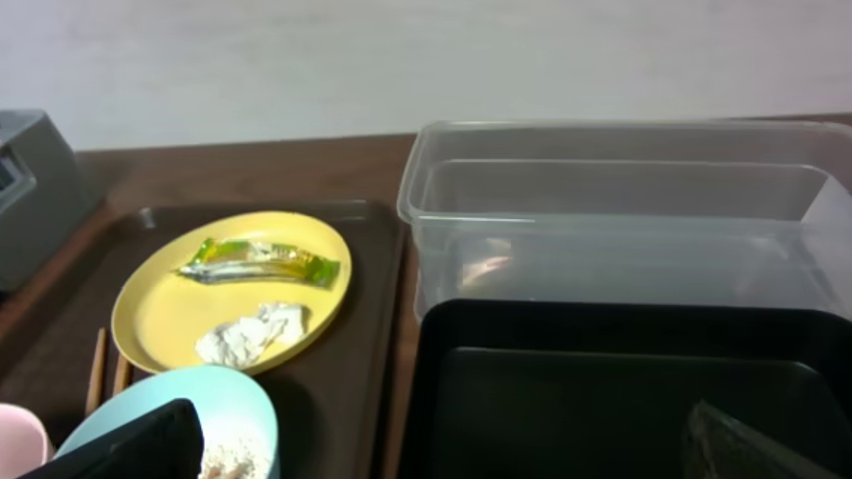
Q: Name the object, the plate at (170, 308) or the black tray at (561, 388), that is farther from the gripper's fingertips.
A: The plate.
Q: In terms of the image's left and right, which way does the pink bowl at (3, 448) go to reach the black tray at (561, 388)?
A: Right.
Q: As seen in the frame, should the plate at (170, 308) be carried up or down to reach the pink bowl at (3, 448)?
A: Down.
